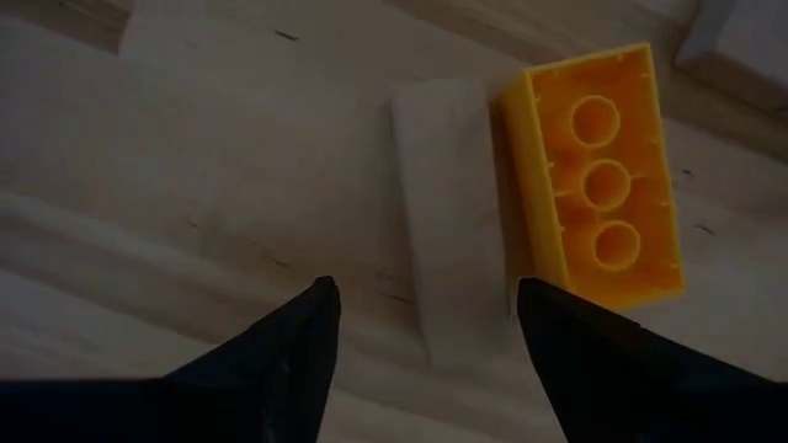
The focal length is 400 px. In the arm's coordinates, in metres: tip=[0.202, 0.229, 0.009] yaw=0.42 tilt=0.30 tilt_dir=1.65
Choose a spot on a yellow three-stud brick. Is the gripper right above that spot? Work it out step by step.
Yellow three-stud brick: at (605, 179)
Going straight down, the gripper lands at: (428, 288)
Gap right in the picture ≈ 0.045 m
Gap up in the picture ≈ 0.031 m
Picture right, in the arm's axes = (cos(yaw), sin(yaw)) = (cos(0.42), sin(0.42)) = (0.913, 0.408)
Picture up, in the arm's axes = (-sin(yaw), cos(yaw)) = (-0.408, 0.913)
Move = gap right × picture right + gap up × picture up = 0.045 × (0.913, 0.408) + 0.031 × (-0.408, 0.913) = (0.028, 0.047) m
Goal = tip + move = (0.202, 0.229) + (0.028, 0.047) = (0.230, 0.276) m
Length of the move = √(0.028² + 0.047²) = 0.055 m
Lined up (within 0.02 m)? 0.055 ≥ 0.02, so no
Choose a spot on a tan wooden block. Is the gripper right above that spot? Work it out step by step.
Tan wooden block: at (450, 234)
Going straight down, the gripper lands at: (428, 288)
Gap right in the picture ≈ 0.007 m
Gap up in the picture ≈ 0.016 m
Picture right, in the arm's axes = (cos(yaw), sin(yaw)) = (cos(0.42), sin(0.42)) = (0.913, 0.408)
Picture up, in the arm's axes = (-sin(yaw), cos(yaw)) = (-0.408, 0.913)
Move = gap right × picture right + gap up × picture up = 0.007 × (0.913, 0.408) + 0.016 × (-0.408, 0.913) = (0.000, 0.017) m
Goal = tip + move = (0.202, 0.229) + (0.000, 0.017) = (0.202, 0.246) m
Length of the move = √(0.000² + 0.017²) = 0.017 m
Lined up (within 0.02 m)? 0.017 < 0.02, so yes
